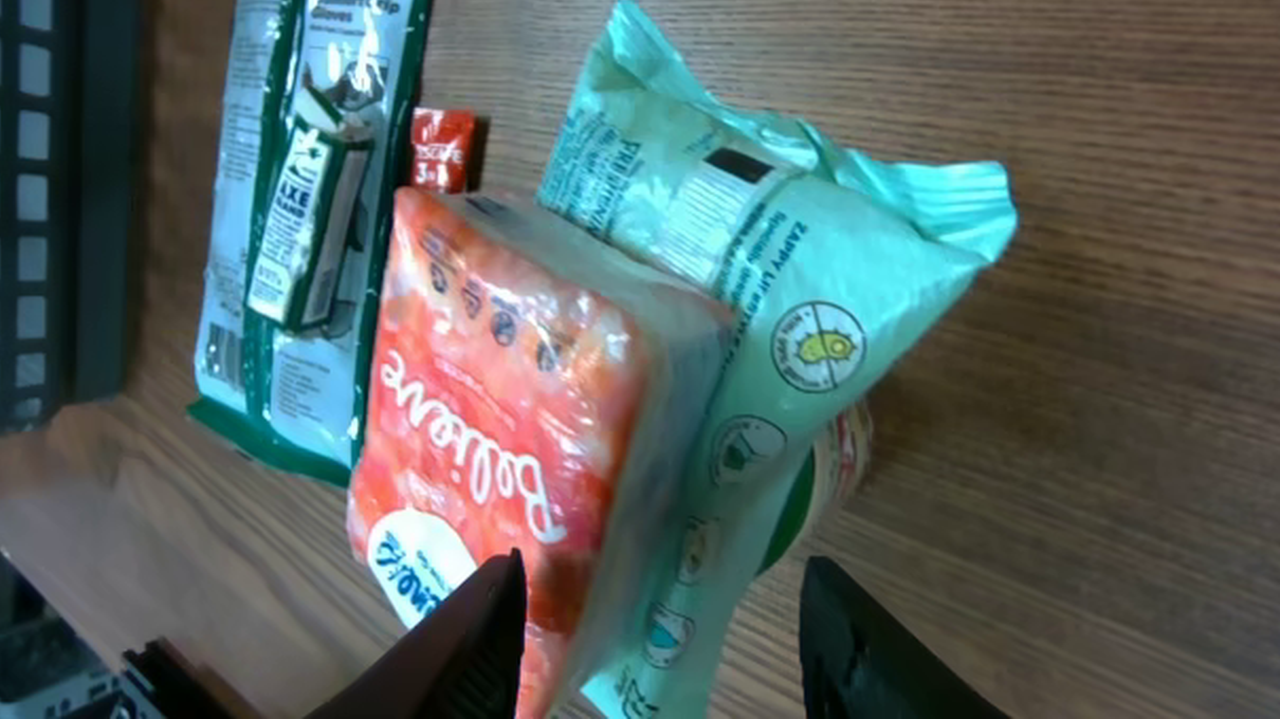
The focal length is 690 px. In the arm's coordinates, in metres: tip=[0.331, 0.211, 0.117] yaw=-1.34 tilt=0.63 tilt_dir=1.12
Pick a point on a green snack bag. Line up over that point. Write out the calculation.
Green snack bag: at (834, 242)
Spot straight below the gripper: (710, 553)
Error right in the picture ≈ 0.019 m
Error up in the picture ≈ 0.048 m
Picture right, in the arm's axes = (cos(yaw), sin(yaw)) = (cos(-1.34), sin(-1.34)) = (0.229, -0.973)
Picture up, in the arm's axes = (-sin(yaw), cos(yaw)) = (0.973, 0.229)
Move = error right · picture right + error up · picture up = 0.019 · (0.229, -0.973) + 0.048 · (0.973, 0.229) = (0.051, -0.007) m
Target = tip + move = (0.331, 0.211) + (0.051, -0.007) = (0.382, 0.204) m
Distance to move = √(0.051² + (-0.007)²) = 0.051 m
Lined up to begin with (within 0.02 m)? 0.051 ≥ 0.02, so no
